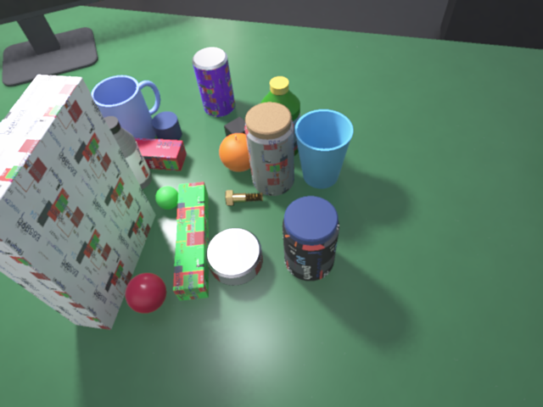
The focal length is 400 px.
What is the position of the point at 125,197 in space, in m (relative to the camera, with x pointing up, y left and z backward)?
(0.009, 0.212, -0.574)

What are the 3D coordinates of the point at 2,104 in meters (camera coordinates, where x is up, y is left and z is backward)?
(0.219, 0.596, -0.881)

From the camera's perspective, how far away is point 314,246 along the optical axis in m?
0.512

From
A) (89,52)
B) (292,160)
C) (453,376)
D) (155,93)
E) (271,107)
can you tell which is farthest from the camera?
(89,52)

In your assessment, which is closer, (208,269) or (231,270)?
(231,270)

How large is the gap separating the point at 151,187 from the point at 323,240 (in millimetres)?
364

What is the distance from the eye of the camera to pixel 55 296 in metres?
0.478

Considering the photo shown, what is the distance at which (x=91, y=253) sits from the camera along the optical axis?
1.652ft

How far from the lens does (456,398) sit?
0.496m

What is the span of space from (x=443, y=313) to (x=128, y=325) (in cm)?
44.9

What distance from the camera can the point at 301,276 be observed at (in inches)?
23.01

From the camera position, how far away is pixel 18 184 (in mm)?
374

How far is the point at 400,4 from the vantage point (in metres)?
2.513

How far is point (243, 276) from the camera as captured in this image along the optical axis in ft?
1.897

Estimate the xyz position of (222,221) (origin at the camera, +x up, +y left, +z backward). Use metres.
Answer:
(-0.031, 0.082, -0.669)

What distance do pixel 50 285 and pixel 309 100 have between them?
59.2 centimetres

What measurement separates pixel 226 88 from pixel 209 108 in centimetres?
5.8

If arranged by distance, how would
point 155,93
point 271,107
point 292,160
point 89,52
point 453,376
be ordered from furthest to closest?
point 89,52, point 155,93, point 292,160, point 271,107, point 453,376

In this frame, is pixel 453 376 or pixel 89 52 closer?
pixel 453 376

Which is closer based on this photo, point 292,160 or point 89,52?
point 292,160

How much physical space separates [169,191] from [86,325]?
0.775ft

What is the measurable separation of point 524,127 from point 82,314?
0.817 metres

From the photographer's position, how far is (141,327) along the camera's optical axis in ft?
1.875
